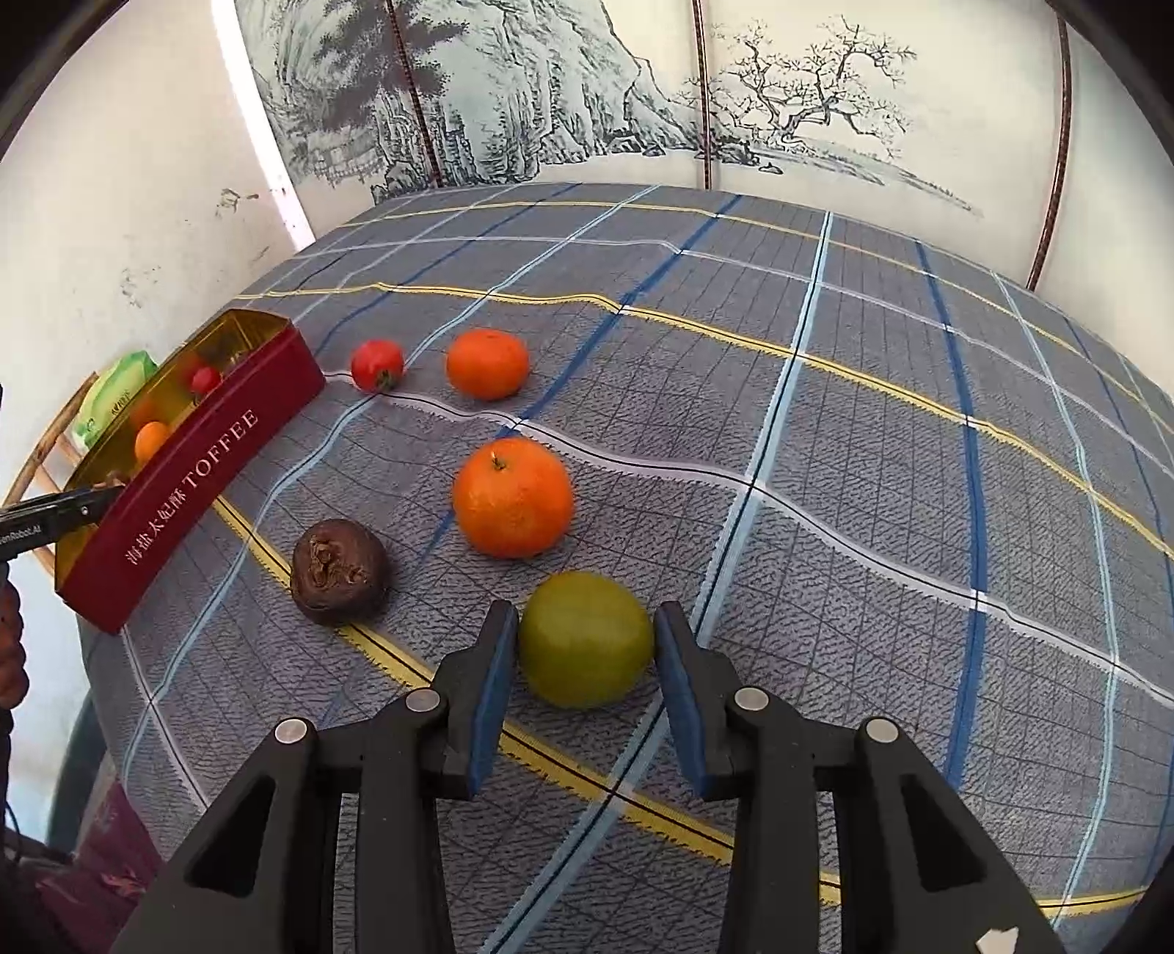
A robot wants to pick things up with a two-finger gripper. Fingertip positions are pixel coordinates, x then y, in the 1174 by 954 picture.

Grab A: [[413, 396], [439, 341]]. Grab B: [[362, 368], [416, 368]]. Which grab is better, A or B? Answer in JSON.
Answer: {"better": "B", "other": "misses"}

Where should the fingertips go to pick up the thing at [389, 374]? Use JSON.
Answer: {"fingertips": [[343, 398], [421, 354]]}

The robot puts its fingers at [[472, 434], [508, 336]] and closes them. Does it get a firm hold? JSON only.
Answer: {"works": true}

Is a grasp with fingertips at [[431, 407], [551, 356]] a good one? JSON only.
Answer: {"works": true}

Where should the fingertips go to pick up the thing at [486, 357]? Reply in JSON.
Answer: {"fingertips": [[433, 401], [552, 361]]}

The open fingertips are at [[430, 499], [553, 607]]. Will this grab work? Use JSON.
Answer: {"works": false, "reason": "slips"}

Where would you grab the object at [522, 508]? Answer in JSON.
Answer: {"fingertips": [[440, 551], [601, 486]]}

